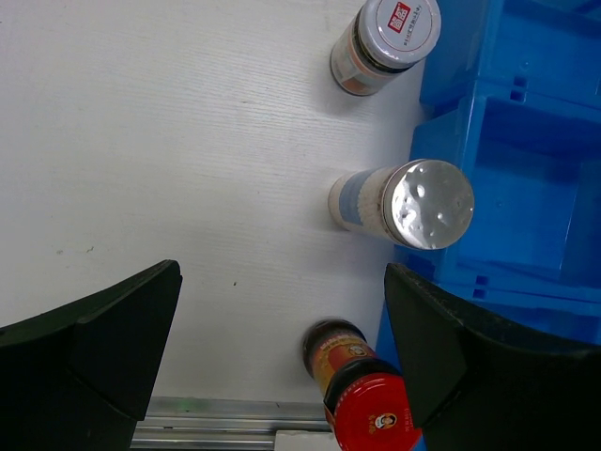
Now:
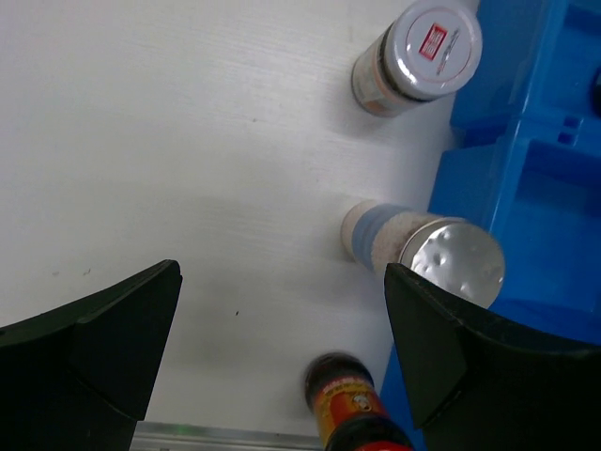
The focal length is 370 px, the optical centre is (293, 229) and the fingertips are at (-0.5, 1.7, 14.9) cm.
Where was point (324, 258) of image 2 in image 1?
[315, 229]
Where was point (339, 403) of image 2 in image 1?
[336, 353]
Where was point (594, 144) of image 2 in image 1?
[541, 101]
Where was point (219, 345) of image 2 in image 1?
[218, 316]
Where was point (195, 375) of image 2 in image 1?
[196, 348]
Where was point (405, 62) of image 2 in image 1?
[376, 35]
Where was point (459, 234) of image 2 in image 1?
[432, 169]
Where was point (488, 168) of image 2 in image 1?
[454, 128]
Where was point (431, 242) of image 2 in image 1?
[409, 176]
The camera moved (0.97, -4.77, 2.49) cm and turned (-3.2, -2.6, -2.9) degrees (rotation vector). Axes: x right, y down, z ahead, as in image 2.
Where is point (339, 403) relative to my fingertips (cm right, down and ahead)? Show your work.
Same point in image 1: (336, 353)
Lens distortion: small
Corrected for the turn = (336, 353) rotated by (3.2, 2.6, 2.9) degrees = (346, 333)
Parallax in y = 333 - 403 = -70 px
Pixels from centre = 333 - 229 = 104 px
Depth = (focal length × move down - pixels from centre × move ahead) / parallax = (370 × (-4.77) - 104 × 2.49) / (-70) = (-1764.9 - 258.96) / (-70) = -2023.86 / (-70) = 28.9 cm
Right of the camera = (x - centre x) × depth / focal length = (339 - 293) × 28.9 / 370 = 3.6 cm
Down from the camera = (y - centre y) × depth / focal length = (403 - 229) × 28.9 / 370 = 13.6 cm
From the fingertips = (right, down, depth) - fingertips = (3.6, 13.6, 28.9) - (-0.5, 1.7, 14.9) = (4.1, 11.9, 14.0) cm
Between the fingers? no
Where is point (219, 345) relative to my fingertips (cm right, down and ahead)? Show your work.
Same point in image 1: (218, 316)
Lens distortion: small
Corrected for the turn = (218, 316) rotated by (3.2, 2.6, 2.9) degrees = (232, 290)
Parallax in y = 290 - 345 = -55 px
Pixels from centre = 290 - 229 = 61 px
Depth = (focal length × move down - pixels from centre × move ahead) / parallax = (370 × (-4.77) - 61 × 2.49) / (-55) = (-1764.9 - 151.89) / (-55) = -1916.79 / (-55) = 34.9 cm
Right of the camera = (x - centre x) × depth / focal length = (219 - 293) × 34.9 / 370 = -7.0 cm
Down from the camera = (y - centre y) × depth / focal length = (345 - 229) × 34.9 / 370 = 10.9 cm
From the fingertips = (right, down, depth) - fingertips = (-7.0, 10.9, 34.9) - (-0.5, 1.7, 14.9) = (-6.5, 9.2, 20.0) cm
Between the fingers? no
